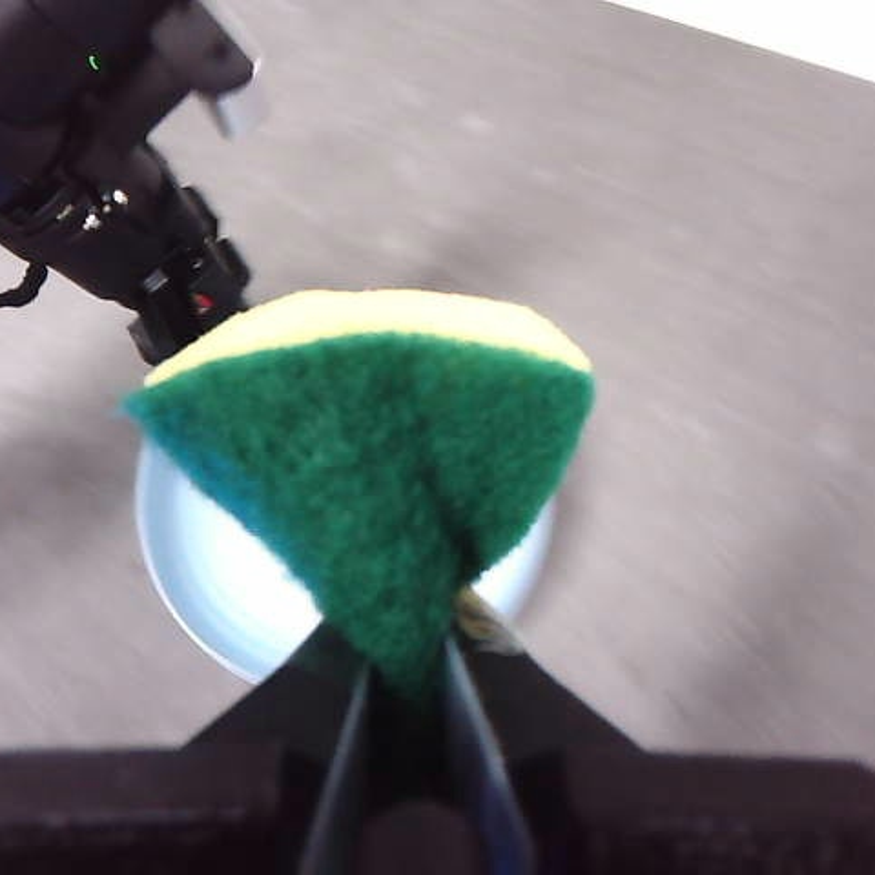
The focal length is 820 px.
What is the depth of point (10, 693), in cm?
43.7
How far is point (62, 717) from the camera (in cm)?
42.8
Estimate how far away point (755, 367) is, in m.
0.51
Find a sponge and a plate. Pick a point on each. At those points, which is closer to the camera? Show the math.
Sponge: at (376, 458), depth ≈ 9.5 cm
Plate: at (219, 567), depth ≈ 45.4 cm
Comparison: 9.5 < 45.4
Closer: sponge
